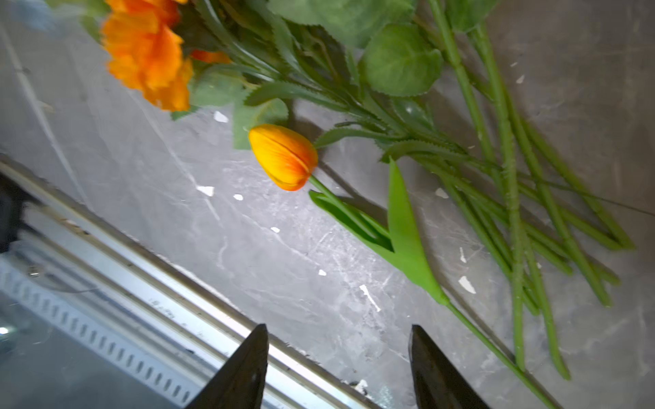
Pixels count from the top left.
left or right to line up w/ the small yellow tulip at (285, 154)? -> left
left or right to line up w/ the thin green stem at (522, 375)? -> right
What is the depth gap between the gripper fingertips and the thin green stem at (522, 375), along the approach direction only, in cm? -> roughly 4.6 cm
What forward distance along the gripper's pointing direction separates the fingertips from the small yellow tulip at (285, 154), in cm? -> roughly 7.4 cm
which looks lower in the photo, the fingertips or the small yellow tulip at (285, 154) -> the fingertips
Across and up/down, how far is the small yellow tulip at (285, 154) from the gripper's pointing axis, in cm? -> left by 3.1 cm and up by 5.2 cm
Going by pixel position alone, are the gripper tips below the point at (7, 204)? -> yes
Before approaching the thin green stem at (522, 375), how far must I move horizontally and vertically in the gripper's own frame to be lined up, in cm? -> right by 14.8 cm and down by 10.8 cm
